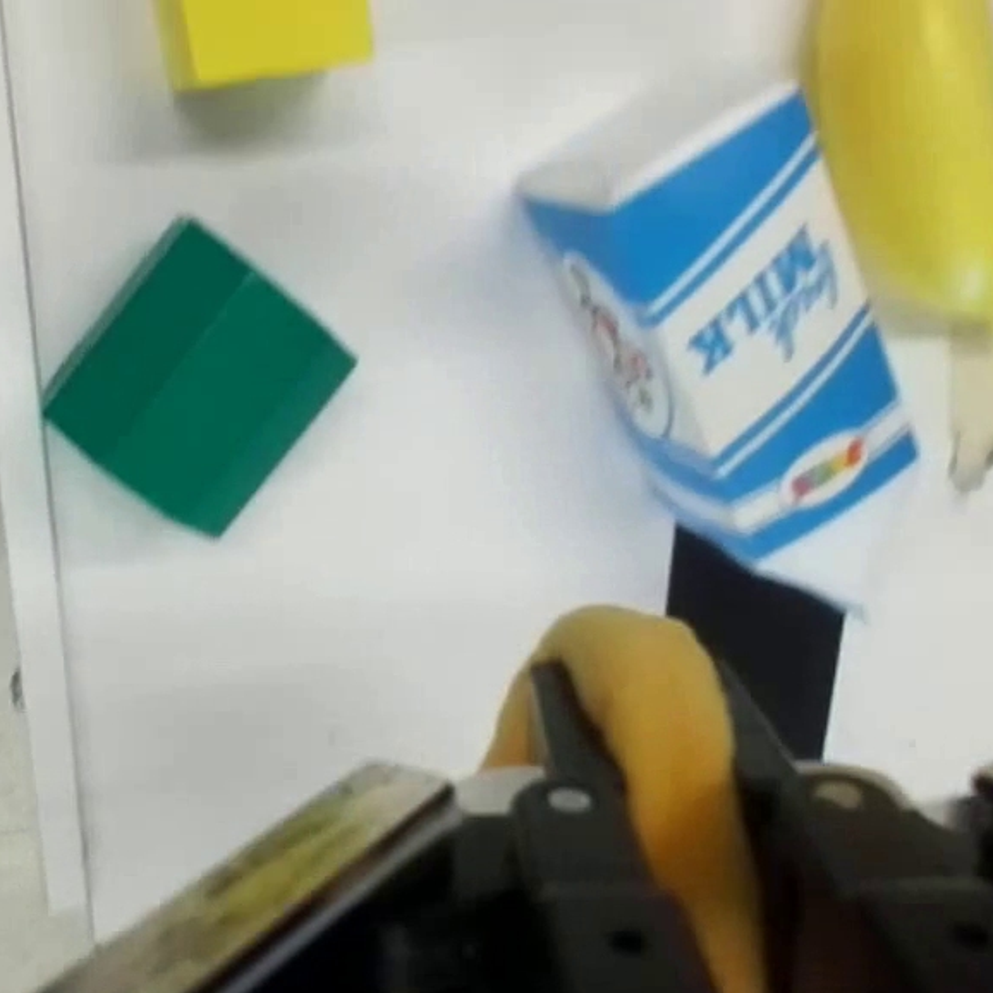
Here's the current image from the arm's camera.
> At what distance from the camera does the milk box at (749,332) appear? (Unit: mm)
About 221 mm.
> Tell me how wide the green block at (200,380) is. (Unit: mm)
roughly 36 mm
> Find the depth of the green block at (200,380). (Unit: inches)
7.8 in.
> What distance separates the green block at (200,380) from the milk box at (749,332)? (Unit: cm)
~9.6 cm
